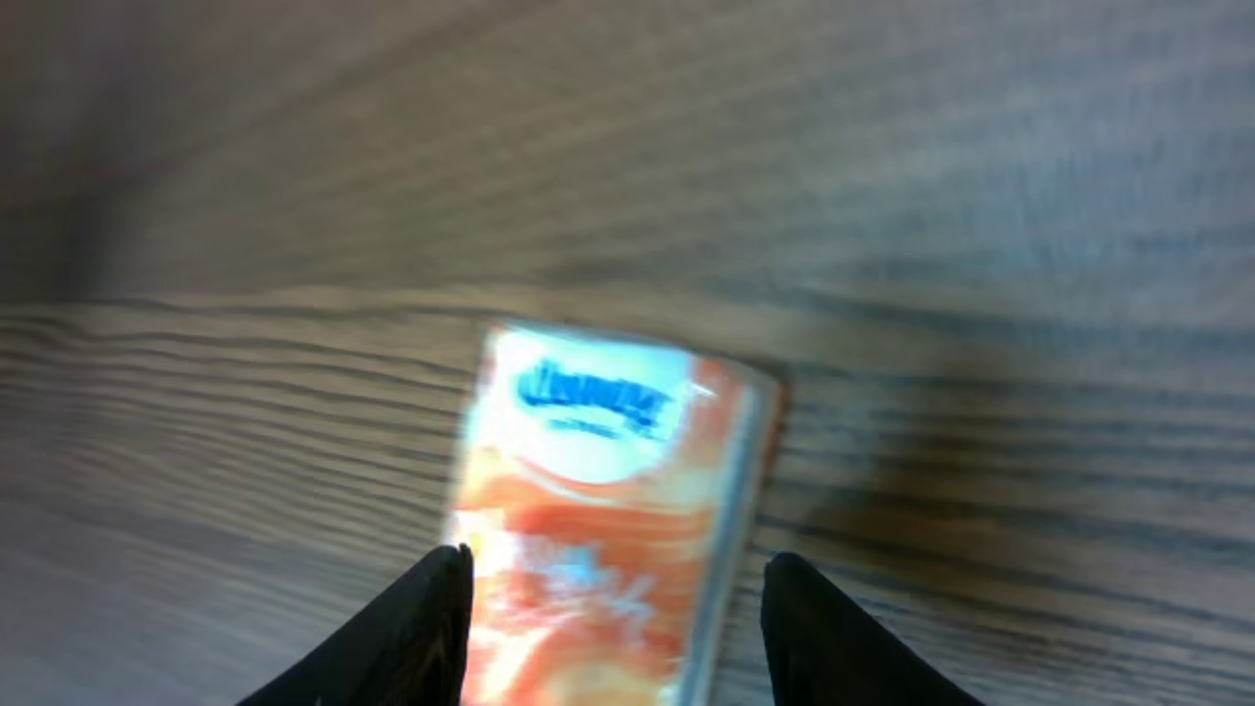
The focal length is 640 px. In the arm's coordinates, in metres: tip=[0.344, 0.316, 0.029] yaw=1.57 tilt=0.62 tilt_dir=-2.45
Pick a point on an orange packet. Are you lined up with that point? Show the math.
Orange packet: at (616, 430)
Spot straight below the gripper: (689, 535)
Gap right in the image ≈ -0.015 m
Gap up in the image ≈ 0.020 m
Image right, in the arm's axes = (cos(yaw), sin(yaw)) = (cos(1.57), sin(1.57)) = (0.001, 1.000)
Image up, in the arm's axes = (-sin(yaw), cos(yaw)) = (-1.000, 0.001)
Move = gap right * image right + gap up * image up = -0.015 * (0.001, 1.000) + 0.020 * (-1.000, 0.001) = (-0.020, -0.015) m
Target = tip + move = (0.344, 0.316) + (-0.020, -0.015) = (0.324, 0.301) m
Distance to move = sqrt((-0.020)^2 + (-0.015)^2) = 0.025 m
Lined up (within 0.02 m)? 0.025 >= 0.02, so no
